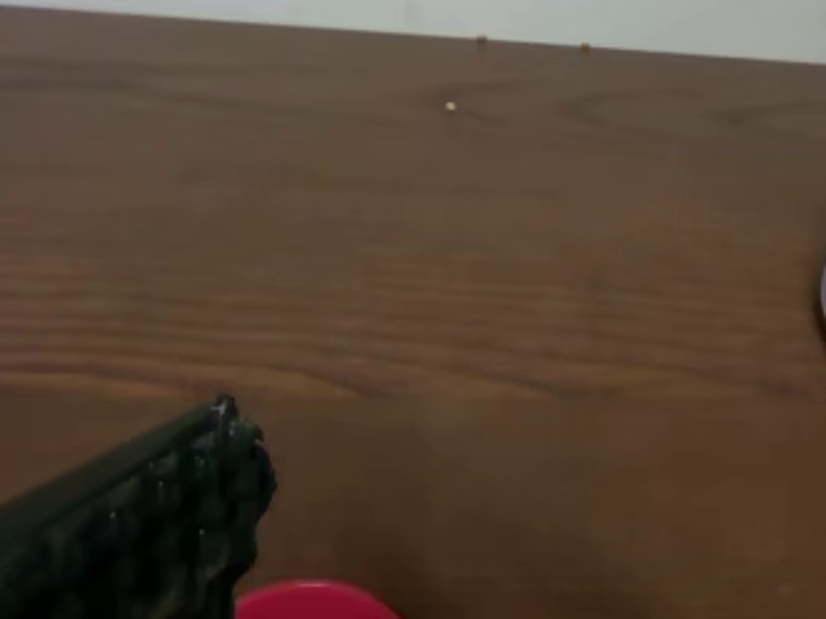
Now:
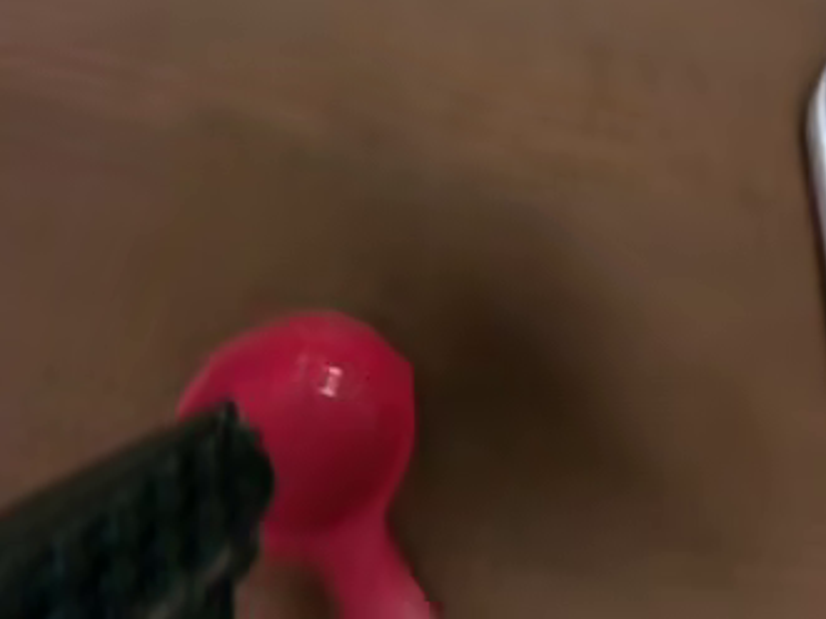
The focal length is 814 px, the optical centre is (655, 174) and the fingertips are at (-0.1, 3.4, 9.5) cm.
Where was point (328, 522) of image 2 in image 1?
out of view
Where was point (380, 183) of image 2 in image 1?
[378, 433]
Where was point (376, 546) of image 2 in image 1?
out of view
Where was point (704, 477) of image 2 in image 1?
out of view
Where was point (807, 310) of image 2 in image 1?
out of view
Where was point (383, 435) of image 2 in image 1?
out of view
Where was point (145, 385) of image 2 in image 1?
out of view
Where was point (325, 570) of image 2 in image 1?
out of view
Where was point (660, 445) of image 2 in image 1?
out of view
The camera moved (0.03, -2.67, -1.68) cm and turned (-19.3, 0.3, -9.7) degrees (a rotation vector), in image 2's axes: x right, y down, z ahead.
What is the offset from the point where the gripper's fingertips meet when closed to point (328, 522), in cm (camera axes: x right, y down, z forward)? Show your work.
Match in image 1: out of view, so can't triangulate
Depth: about 22.1 cm
Right of the camera = (x - centre x) * depth / focal length = (328 - 655) * 22.1 / 814 = -8.9 cm
Down from the camera = (y - centre y) * depth / focal length = (522 - 174) * 22.1 / 814 = 9.4 cm
From the fingertips = (right, down, depth) - fingertips = (-8.9, 9.4, 22.1) - (-0.1, 3.4, 9.5) = (-8.8, 6.0, 12.6) cm
Would the fingertips close on that exact spot? no
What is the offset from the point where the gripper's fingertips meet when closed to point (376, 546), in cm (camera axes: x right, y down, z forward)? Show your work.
Match in image 1: out of view, so can't triangulate
Depth: about 22.1 cm
Right of the camera: about -7.7 cm
Down from the camera: about 10.2 cm
From the fingertips = (right, down, depth) - fingertips = (-7.7, 10.2, 22.1) - (-0.1, 3.4, 9.5) = (-7.6, 6.8, 12.6) cm
Would the fingertips close on that exact spot? no
